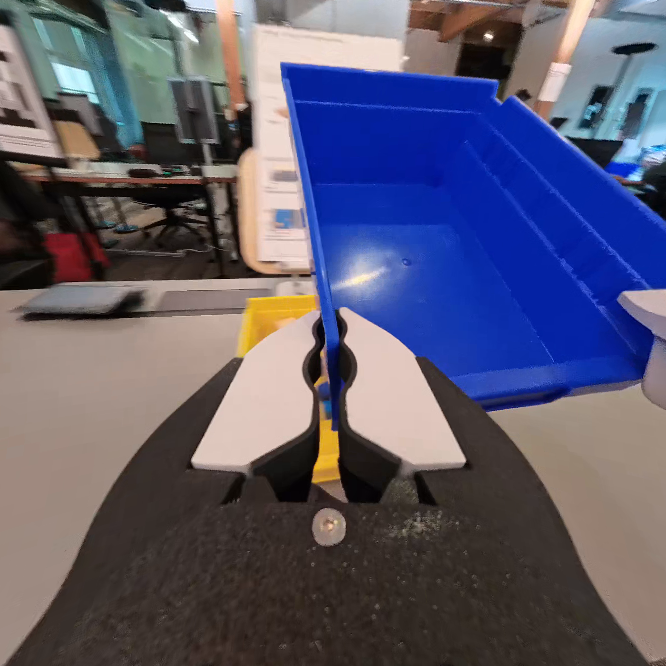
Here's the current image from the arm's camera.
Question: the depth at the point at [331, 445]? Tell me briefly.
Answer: Maybe 37.5 cm.

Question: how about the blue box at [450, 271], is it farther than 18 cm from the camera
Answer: Yes.

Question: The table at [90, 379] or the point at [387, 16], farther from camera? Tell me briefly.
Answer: Looks like the point at [387, 16].

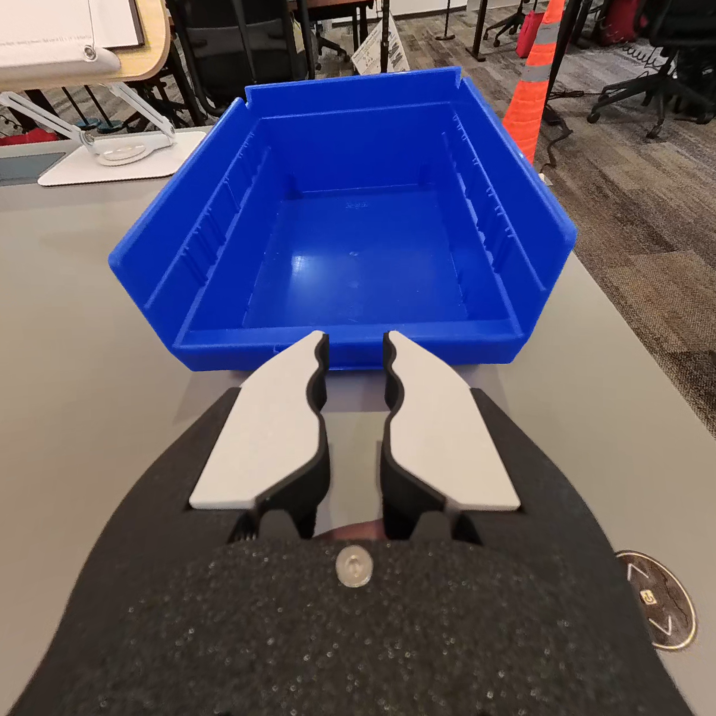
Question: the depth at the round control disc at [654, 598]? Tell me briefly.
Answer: Maybe 13.4 cm.

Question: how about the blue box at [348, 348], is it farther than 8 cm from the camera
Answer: Yes.

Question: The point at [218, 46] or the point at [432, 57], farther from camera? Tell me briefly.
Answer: Looks like the point at [432, 57].

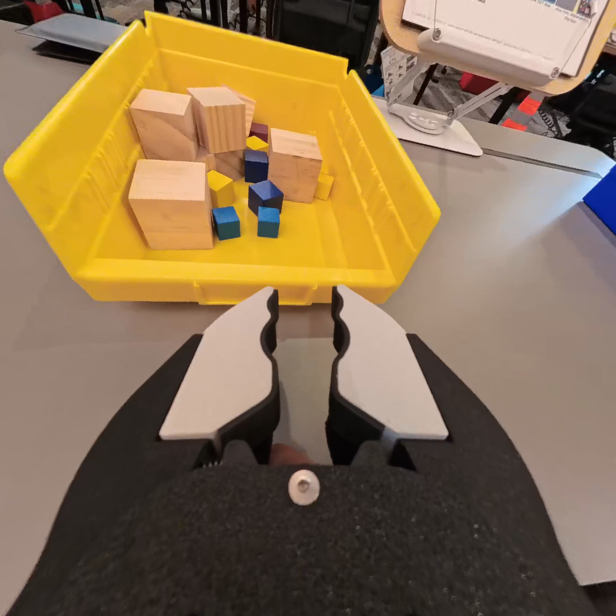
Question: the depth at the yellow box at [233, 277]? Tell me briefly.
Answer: Maybe 16.3 cm.

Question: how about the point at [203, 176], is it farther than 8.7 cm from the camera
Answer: Yes.

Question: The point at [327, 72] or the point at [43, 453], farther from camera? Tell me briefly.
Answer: Looks like the point at [327, 72].

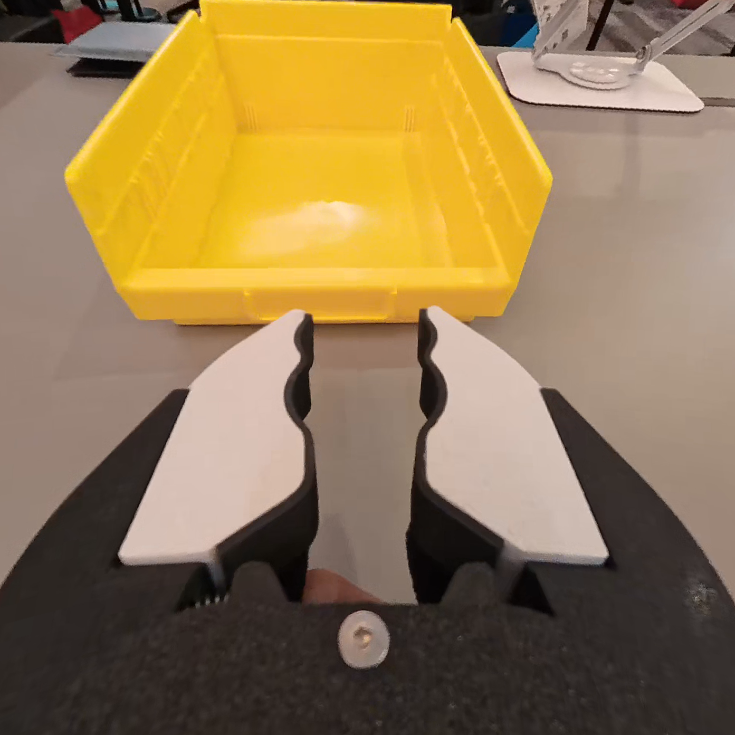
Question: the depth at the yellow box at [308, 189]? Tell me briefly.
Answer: Maybe 35.0 cm.

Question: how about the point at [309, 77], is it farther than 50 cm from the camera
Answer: No.

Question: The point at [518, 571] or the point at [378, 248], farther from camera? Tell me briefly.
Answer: Looks like the point at [378, 248].

